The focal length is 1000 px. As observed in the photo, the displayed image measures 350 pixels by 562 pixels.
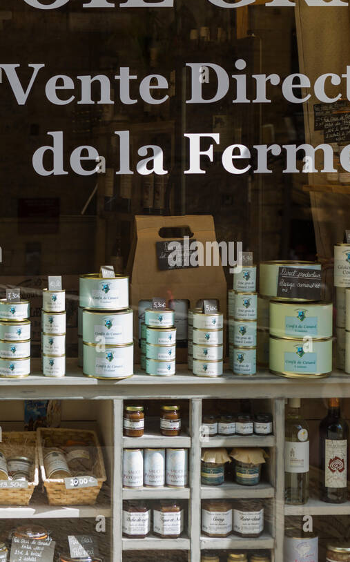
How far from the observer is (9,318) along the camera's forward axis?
133 inches

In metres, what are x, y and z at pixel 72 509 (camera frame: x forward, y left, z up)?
(3.41, 0.35, -0.78)

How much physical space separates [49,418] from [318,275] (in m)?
1.05

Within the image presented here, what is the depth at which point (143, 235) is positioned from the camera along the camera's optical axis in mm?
3469

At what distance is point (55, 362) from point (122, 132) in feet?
2.69

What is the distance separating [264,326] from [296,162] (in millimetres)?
583

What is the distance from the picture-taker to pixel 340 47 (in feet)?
11.5

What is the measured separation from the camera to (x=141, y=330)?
3.44 metres

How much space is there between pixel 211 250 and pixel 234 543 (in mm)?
1010

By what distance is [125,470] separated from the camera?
3.42 meters

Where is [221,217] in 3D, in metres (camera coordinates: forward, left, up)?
(3.48, -0.16, 0.22)

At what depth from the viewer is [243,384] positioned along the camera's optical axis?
134 inches

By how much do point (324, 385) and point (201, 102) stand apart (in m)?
1.06

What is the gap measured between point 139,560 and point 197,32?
1.82 m

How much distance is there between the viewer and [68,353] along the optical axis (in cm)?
343

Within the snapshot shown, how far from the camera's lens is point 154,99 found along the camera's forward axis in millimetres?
3457

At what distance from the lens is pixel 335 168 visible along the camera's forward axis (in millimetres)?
3520

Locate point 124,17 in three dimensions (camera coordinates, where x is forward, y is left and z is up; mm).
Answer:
(3434, 171, 898)
